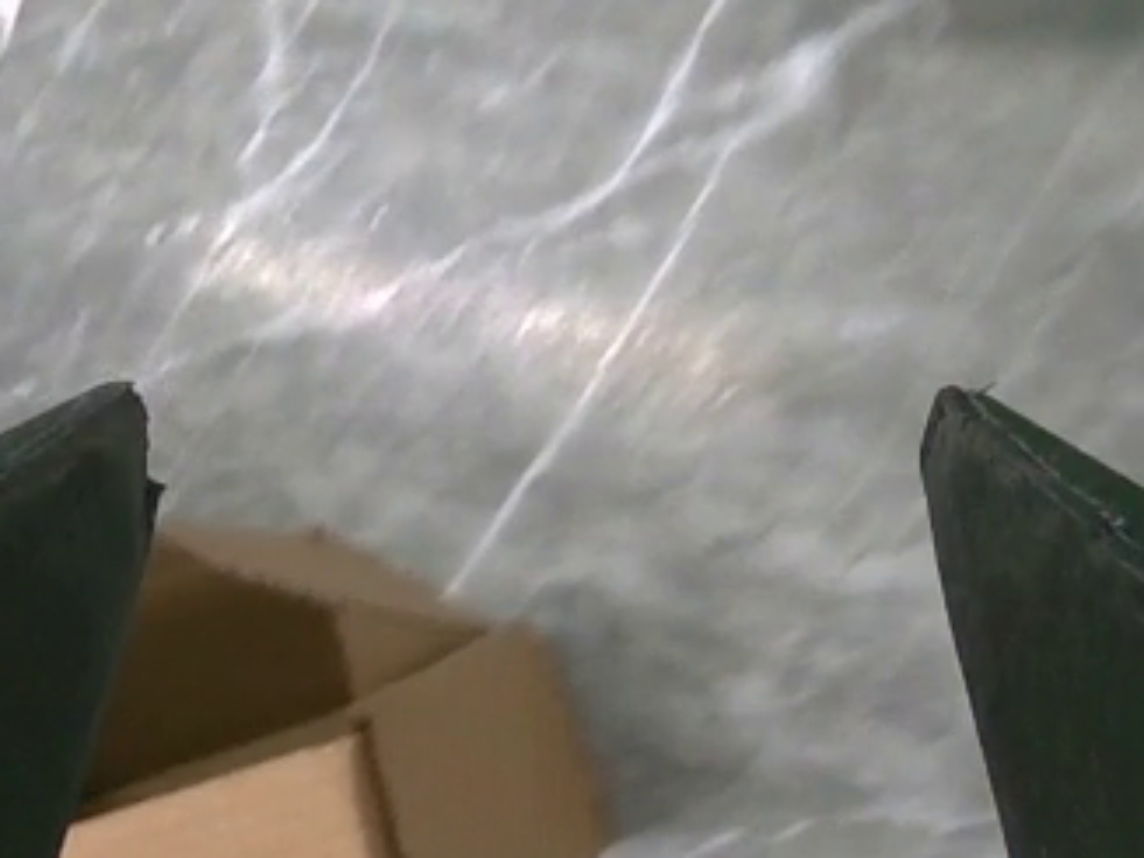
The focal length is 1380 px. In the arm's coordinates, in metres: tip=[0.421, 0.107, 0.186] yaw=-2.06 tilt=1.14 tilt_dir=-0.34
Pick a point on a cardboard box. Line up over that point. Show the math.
Cardboard box: pixel (341, 810)
Going straight down, the gripper lands at: (795, 510)
Gap right in the picture ≈ -0.056 m
Gap up in the picture ≈ -0.051 m
Picture right, in the arm's axes = (cos(yaw), sin(yaw)) = (cos(-2.06), sin(-2.06)) = (-0.470, -0.883)
Picture up, in the arm's axes = (-sin(yaw), cos(yaw)) = (0.883, -0.470)
Move = gap right · picture right + gap up · picture up = -0.056 · (-0.470, -0.883) + (-0.051) · (0.883, -0.470) = (-0.019, 0.073) m
New position = tip + move = (0.421, 0.107) + (-0.019, 0.073) = (0.402, 0.180) m
Distance to move = √((-0.019)² + 0.073²) = 0.075 m
Lined up before the move (within 0.02 m)? 0.075 ≥ 0.02, so no
